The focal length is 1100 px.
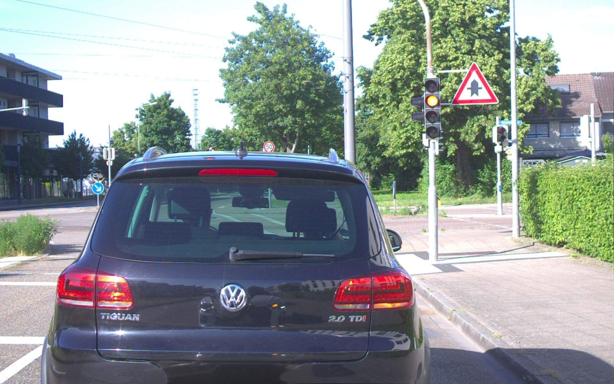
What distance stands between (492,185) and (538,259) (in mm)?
31535

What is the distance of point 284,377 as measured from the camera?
4.66 meters

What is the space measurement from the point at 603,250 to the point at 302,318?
14.2 metres

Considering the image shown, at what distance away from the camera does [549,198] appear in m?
21.3

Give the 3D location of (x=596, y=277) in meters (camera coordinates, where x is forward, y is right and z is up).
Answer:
(15.36, 4.09, -1.25)

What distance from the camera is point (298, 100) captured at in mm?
67306

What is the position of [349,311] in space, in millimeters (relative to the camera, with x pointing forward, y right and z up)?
(4751, 193, -532)

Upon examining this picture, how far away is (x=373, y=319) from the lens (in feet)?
15.7

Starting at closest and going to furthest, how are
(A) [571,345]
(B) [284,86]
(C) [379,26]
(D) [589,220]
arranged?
(A) [571,345]
(D) [589,220]
(C) [379,26]
(B) [284,86]

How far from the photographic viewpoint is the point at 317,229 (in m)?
4.67

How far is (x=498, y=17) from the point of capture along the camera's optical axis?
161 feet

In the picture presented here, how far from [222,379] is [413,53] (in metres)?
45.7

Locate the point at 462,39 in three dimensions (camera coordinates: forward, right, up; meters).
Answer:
(49.80, 7.16, 6.72)

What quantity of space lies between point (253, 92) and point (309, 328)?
62.9m

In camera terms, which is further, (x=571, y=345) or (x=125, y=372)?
(x=571, y=345)

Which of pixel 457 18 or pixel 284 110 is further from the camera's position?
pixel 284 110

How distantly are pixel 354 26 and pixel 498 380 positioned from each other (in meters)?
43.9

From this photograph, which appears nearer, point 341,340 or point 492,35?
point 341,340

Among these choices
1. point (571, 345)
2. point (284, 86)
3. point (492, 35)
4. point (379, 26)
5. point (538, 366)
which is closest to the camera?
point (538, 366)

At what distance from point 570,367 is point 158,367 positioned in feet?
15.0

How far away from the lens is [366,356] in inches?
184

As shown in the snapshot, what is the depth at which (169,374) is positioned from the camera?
4635 millimetres

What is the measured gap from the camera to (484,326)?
10778 millimetres
